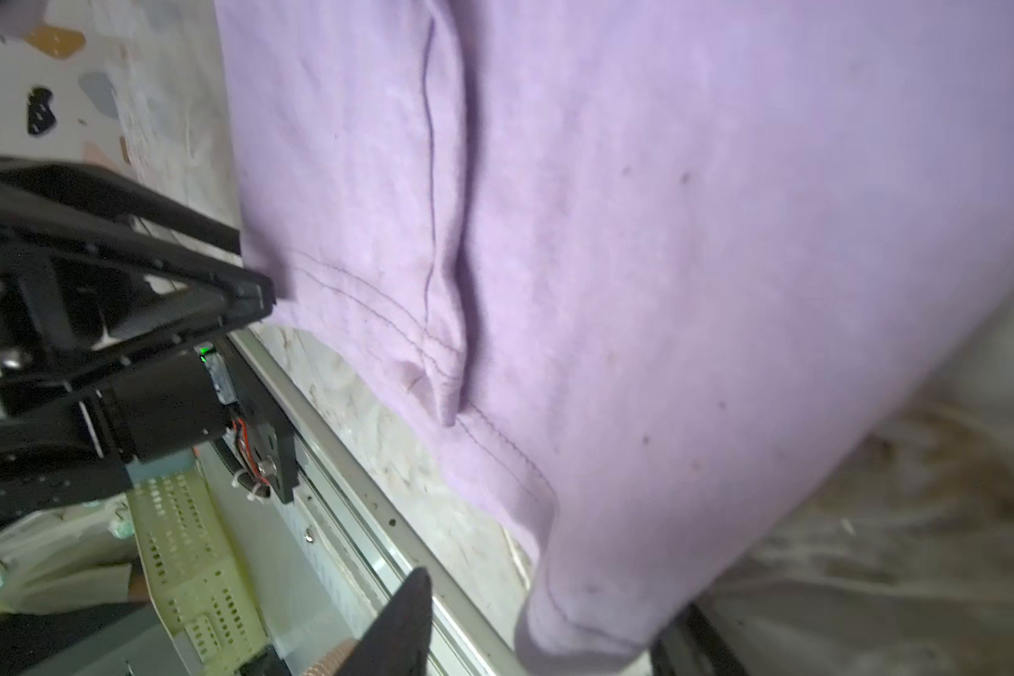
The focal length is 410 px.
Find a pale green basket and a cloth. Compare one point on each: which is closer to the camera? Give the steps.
Pale green basket: at (202, 599), depth: about 54.8 cm
Cloth: at (641, 225), depth: about 6.6 cm
Comparison: 6.6 < 54.8
Closer: cloth
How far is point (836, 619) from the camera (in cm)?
7.0
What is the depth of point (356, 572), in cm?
23.7
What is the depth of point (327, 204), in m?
0.13
